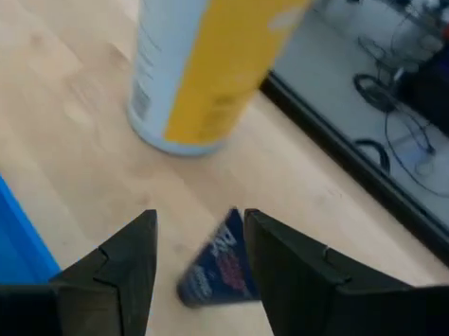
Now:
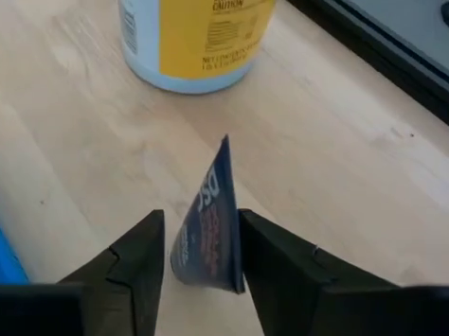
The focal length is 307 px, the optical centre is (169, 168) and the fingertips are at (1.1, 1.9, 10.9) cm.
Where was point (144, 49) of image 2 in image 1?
[153, 120]
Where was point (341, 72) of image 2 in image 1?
[294, 146]
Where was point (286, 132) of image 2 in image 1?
[256, 192]
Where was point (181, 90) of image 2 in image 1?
[176, 151]
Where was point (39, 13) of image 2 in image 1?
[52, 74]
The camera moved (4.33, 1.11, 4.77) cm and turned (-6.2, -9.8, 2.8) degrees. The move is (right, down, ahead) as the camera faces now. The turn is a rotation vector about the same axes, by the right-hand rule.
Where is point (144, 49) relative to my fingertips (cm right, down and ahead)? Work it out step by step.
In image 1: (153, 120)
Lens distortion: small
Corrected for the turn = (153, 120) rotated by (6.2, 9.8, -2.8) degrees = (203, 84)
Shift in x = 203 - 144 = 59 px
Pixels from centre = 203 - 169 = 34 px
Depth = (focal length * move right - pixels from centre * move ahead) / shift = (307 * 4.33 - 34 * 4.77) / 59 = (1329.31 - 162.18) / 59 = 1167.13 / 59 = 19.8 cm
Right of the camera = (x - centre x) * depth / focal length = (144 - 169) * 19.8 / 307 = -1.6 cm
Down from the camera = (y - centre y) * depth / focal length = (49 - 168) * 19.8 / 307 = -7.7 cm
Offset = (right, down, depth) - fingertips = (-1.6, -7.7, 19.8) - (1.1, 1.9, 10.9) = (-2.7, -9.6, 8.9) cm
Between the fingers? no
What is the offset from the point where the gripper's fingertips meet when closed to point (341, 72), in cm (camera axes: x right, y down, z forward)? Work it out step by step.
In image 1: (294, 146)
Lens distortion: small
Corrected for the turn = (294, 146) rotated by (6.2, 9.8, -2.8) degrees = (361, 100)
Shift in y = 100 - 72 = 28 px
Pixels from centre = 100 - 168 = -68 px
Depth = (focal length * move down - pixels from centre * move ahead) / shift = (307 * 1.11 - (-68) * 4.77) / 28 = (340.77 - (-324.36)) / 28 = 665.13 / 28 = 23.8 cm
Right of the camera = (x - centre x) * depth / focal length = (341 - 169) * 23.8 / 307 = 13.3 cm
Down from the camera = (y - centre y) * depth / focal length = (72 - 168) * 23.8 / 307 = -7.4 cm
Offset = (right, down, depth) - fingertips = (13.3, -7.4, 23.8) - (1.1, 1.9, 10.9) = (12.2, -9.3, 12.9) cm
Between the fingers? no
